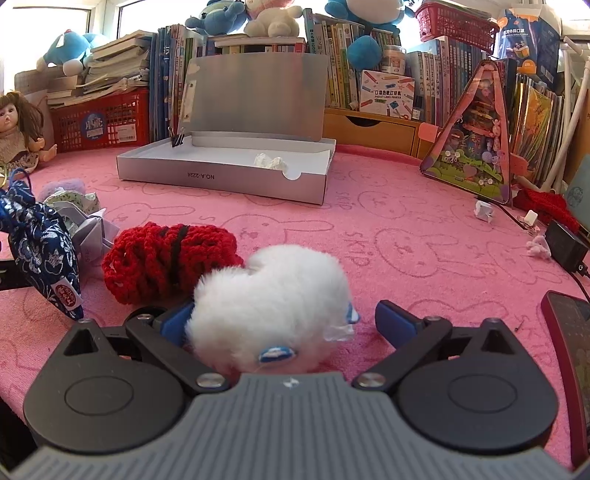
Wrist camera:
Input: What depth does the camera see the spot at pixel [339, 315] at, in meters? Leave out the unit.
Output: 0.104
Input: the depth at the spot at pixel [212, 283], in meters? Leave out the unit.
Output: 0.116
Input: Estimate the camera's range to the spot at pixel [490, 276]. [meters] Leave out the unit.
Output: 0.196
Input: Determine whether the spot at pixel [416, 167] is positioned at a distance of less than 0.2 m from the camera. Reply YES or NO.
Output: NO.
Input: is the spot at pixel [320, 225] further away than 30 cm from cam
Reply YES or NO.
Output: NO.
